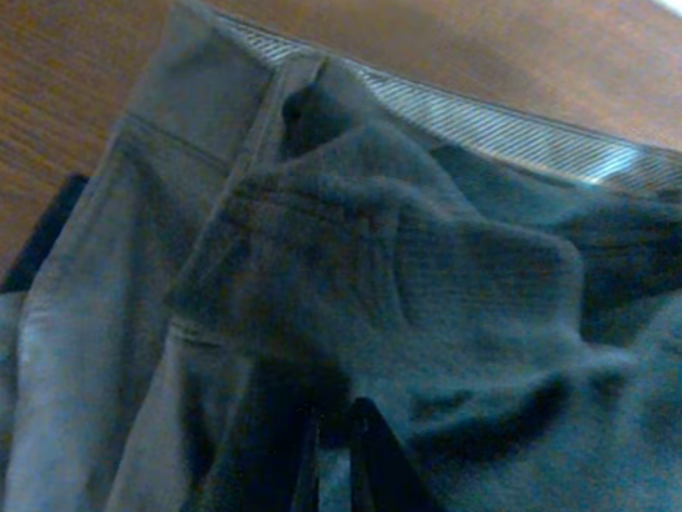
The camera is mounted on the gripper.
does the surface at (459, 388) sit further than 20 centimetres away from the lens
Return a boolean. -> false
